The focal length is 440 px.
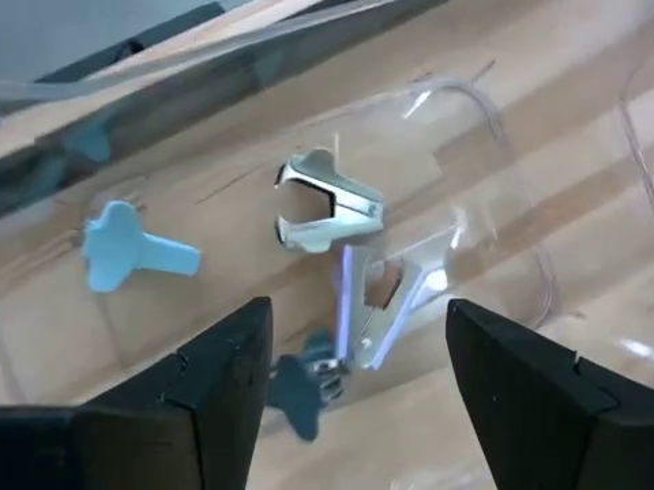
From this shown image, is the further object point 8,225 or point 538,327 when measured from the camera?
point 538,327

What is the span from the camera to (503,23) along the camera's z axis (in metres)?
0.249

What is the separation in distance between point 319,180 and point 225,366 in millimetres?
159

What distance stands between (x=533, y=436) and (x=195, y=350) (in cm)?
5.8

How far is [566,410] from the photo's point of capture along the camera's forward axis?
0.063 metres

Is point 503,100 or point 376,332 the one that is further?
point 503,100

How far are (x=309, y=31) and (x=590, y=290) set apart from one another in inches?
8.13

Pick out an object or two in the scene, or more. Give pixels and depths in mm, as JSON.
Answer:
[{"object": "silvery staple remover", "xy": [353, 215], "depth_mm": 221}]

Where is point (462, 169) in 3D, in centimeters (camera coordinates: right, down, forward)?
(7.4, -4.1, 24.2)

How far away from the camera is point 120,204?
0.178m

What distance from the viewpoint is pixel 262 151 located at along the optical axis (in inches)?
9.06

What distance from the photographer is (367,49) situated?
239 millimetres

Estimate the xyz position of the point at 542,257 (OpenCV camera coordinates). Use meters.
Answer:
(0.119, 0.007, 0.245)

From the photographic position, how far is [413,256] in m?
0.237

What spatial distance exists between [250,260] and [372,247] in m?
0.064

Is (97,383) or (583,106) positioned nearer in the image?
(97,383)

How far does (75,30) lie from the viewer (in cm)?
22.3

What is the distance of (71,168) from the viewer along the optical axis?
21.6 cm
